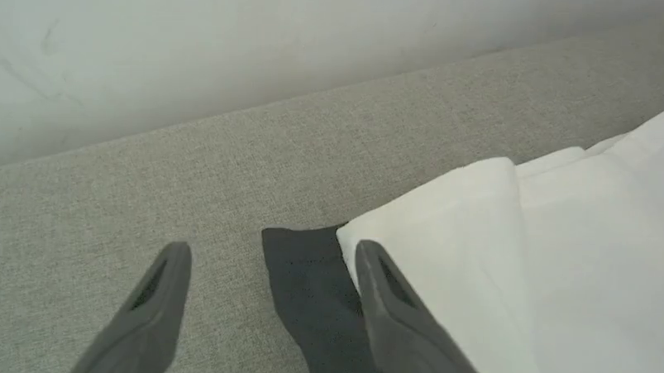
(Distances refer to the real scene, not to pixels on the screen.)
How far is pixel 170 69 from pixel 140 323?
30.7 cm

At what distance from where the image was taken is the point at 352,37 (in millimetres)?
377

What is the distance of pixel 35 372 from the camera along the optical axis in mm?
168

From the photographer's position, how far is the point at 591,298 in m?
0.220

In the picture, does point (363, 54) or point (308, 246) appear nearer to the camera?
point (308, 246)

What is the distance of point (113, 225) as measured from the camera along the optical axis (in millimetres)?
214

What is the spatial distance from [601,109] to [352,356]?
0.872 feet

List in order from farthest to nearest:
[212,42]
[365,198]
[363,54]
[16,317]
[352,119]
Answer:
[363,54], [212,42], [352,119], [365,198], [16,317]

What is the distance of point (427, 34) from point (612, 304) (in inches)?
11.15

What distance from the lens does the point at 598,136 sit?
0.300 metres

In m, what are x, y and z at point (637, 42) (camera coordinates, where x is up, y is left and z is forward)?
(0.124, -0.262, 0.371)

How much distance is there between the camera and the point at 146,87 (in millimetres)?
341

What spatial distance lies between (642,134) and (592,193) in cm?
6.8

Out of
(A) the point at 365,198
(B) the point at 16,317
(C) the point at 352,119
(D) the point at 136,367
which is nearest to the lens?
(D) the point at 136,367

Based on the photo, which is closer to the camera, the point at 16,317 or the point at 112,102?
the point at 16,317

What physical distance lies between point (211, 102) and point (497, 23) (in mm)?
296

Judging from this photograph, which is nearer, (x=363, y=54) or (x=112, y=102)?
(x=112, y=102)

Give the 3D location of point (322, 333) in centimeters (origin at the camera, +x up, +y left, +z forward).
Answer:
(-6.9, 0.5, 19.0)

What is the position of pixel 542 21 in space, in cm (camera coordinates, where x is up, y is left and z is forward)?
(17.3, -21.9, 45.0)

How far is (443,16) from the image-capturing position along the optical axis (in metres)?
0.392

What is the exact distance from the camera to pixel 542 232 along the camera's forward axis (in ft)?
0.779

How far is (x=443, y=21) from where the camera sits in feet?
1.305

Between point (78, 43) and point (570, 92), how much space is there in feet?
1.212
